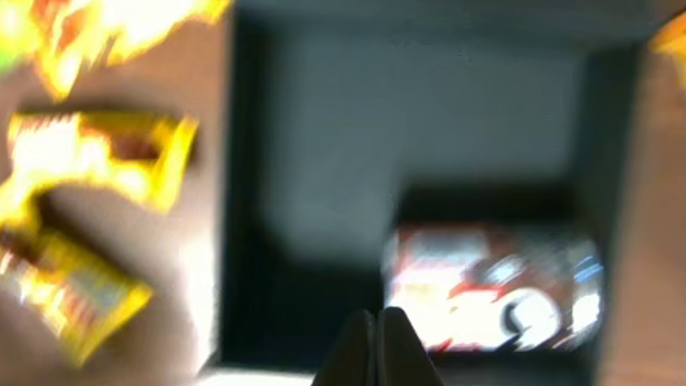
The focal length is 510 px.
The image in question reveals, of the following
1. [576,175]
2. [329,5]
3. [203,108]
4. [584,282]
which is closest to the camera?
[329,5]

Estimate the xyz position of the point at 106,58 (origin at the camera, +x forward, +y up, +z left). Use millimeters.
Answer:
(311, 83, 144)

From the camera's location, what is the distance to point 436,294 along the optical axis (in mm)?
256

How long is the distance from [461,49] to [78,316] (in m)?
0.278

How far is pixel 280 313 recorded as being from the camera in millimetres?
325

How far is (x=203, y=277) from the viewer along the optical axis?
13.07 inches

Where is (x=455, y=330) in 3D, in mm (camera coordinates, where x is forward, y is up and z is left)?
(260, -70, -58)

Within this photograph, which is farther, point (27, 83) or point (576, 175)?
point (27, 83)

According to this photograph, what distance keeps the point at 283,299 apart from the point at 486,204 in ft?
0.465

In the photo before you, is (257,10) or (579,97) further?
(579,97)

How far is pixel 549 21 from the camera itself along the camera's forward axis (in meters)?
0.219

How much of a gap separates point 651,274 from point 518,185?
0.346 feet

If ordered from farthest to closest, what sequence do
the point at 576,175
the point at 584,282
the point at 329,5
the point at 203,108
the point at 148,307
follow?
the point at 148,307 → the point at 203,108 → the point at 576,175 → the point at 584,282 → the point at 329,5

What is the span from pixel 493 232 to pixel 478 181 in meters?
0.049

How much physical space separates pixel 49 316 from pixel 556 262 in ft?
1.032

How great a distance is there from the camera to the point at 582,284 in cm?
25.2

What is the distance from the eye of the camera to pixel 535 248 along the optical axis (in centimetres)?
26.1

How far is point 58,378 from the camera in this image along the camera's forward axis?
1.144 feet

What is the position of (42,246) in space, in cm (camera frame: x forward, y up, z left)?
(31.7, -3.2, 18.2)

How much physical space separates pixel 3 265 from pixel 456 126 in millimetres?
279

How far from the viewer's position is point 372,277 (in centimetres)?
32.5

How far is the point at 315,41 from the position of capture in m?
0.302

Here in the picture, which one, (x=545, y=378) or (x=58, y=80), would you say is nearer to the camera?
(x=545, y=378)
